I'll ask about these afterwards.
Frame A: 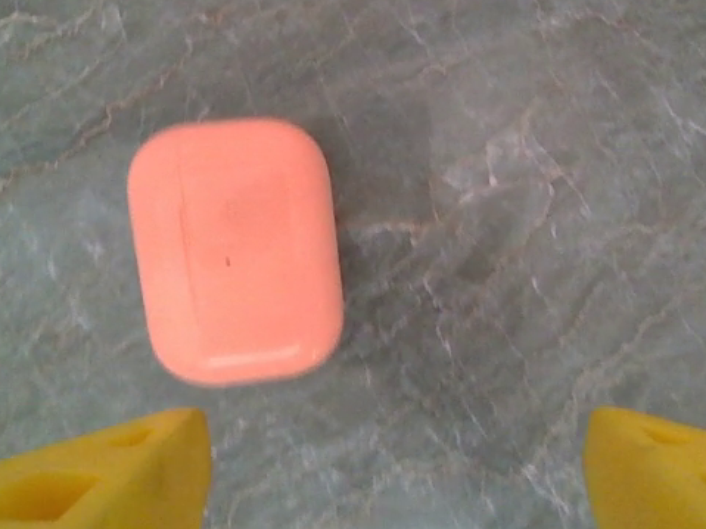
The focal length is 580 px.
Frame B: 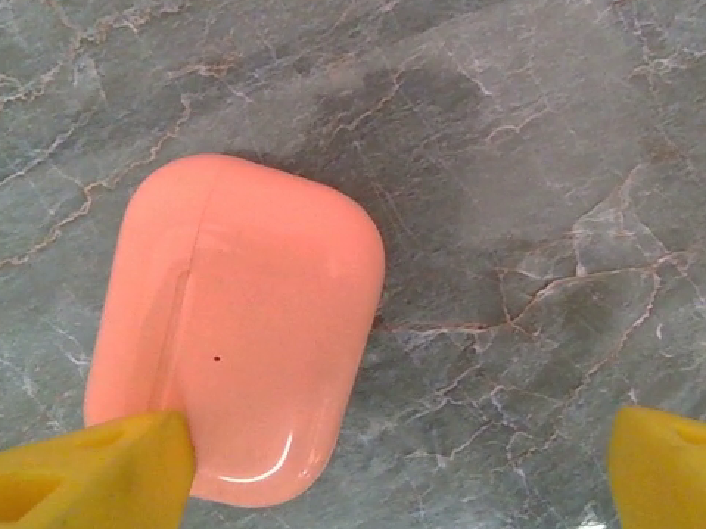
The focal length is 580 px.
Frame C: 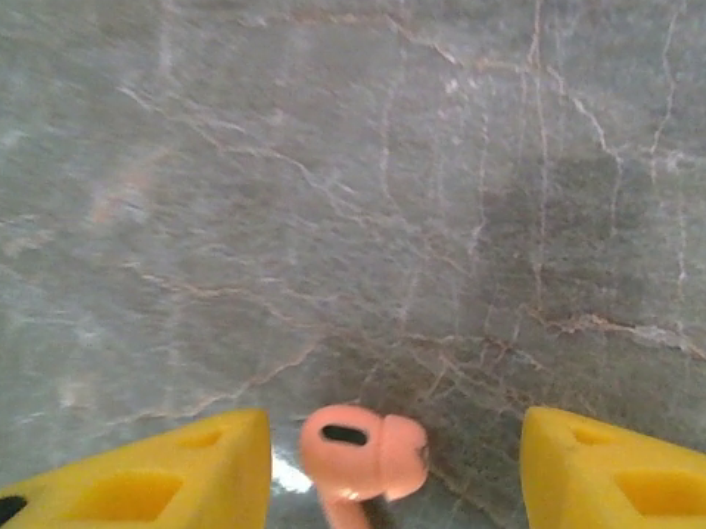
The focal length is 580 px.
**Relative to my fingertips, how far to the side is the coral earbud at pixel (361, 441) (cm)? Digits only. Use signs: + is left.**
0.6

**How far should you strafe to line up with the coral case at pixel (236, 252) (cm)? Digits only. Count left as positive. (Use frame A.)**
3.4

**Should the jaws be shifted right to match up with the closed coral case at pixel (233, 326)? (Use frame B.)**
no

